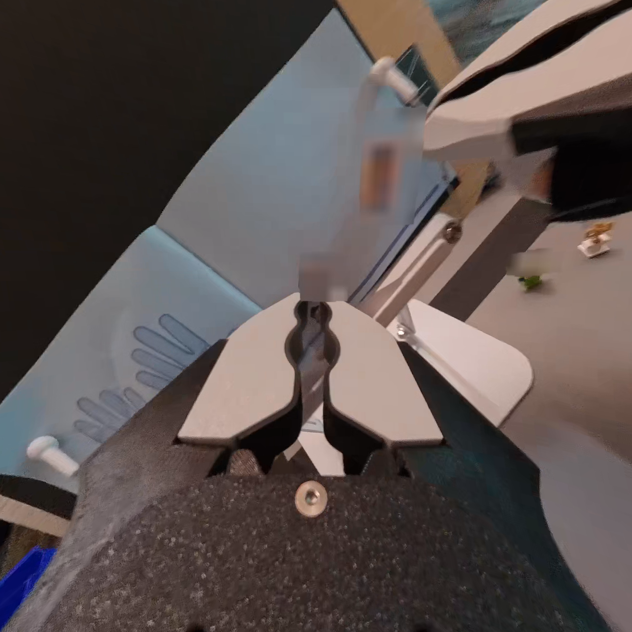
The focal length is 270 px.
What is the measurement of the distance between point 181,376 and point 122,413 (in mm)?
85

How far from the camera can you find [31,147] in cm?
10.7

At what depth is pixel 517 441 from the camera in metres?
0.220

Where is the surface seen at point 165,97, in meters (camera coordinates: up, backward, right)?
(0.094, -0.115, -0.065)

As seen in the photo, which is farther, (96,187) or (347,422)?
(96,187)

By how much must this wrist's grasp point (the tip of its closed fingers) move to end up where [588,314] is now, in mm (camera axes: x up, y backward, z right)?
(-8, -92, 243)

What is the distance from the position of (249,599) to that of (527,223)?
1.312ft

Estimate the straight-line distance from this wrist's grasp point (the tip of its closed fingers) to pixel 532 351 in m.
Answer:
0.228

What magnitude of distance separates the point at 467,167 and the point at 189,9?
158 mm

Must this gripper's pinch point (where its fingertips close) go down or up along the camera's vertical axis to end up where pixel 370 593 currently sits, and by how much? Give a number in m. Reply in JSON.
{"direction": "down", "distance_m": 0.050}

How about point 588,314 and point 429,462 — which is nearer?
point 429,462

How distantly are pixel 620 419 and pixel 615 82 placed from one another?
234mm

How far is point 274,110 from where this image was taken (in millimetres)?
126

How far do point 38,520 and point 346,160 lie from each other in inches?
9.55

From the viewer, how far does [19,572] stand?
1.119 feet

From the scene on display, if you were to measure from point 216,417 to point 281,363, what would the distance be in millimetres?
25

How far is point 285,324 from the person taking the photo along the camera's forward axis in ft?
0.334

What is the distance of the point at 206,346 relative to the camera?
0.132 meters

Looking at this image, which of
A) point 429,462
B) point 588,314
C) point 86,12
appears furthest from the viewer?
point 588,314

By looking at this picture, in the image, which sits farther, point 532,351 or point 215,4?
point 532,351

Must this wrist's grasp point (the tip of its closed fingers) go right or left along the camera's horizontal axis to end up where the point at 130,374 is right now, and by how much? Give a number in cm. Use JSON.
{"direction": "left", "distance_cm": 8.9}

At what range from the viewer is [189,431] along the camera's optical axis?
64 mm

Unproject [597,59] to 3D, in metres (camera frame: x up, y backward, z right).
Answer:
(0.076, -0.078, 0.083)

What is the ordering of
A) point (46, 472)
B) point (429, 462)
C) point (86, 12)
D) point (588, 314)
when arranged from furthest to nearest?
point (588, 314), point (46, 472), point (86, 12), point (429, 462)

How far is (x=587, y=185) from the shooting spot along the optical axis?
0.097 m

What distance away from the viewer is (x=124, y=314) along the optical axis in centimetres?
12.3

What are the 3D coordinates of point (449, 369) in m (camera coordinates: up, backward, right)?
(-0.055, -0.272, 0.137)
